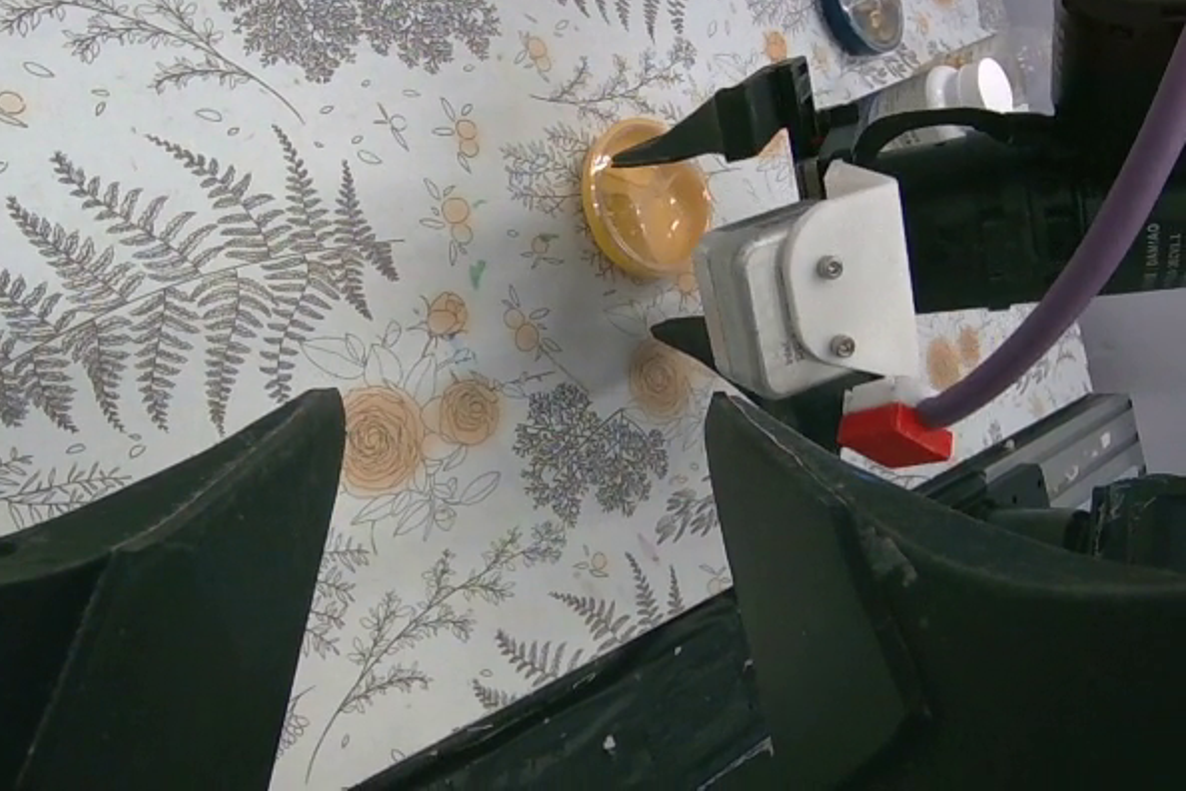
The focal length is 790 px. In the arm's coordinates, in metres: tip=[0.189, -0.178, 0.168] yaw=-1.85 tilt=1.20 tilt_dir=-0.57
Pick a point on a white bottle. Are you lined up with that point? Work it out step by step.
White bottle: pixel (975, 86)
Where the gripper would land if it went straight down: (269, 449)
Gap right in the picture: about 0.332 m
Gap up in the picture: about 0.201 m
Picture right, in the arm's axes = (cos(yaw), sin(yaw)) = (cos(-1.85), sin(-1.85)) = (-0.276, -0.961)
Picture up, in the arm's axes = (-sin(yaw), cos(yaw)) = (0.961, -0.276)
Move = gap right * picture right + gap up * picture up = 0.332 * (-0.276, -0.961) + 0.201 * (0.961, -0.276) = (0.102, -0.375) m
New position = tip + move = (0.189, -0.178) + (0.102, -0.375) = (0.291, -0.553) m
Distance to move = sqrt(0.102^2 + (-0.375)^2) = 0.389 m
Lined up (within 0.02 m)? 0.389 >= 0.02, so no
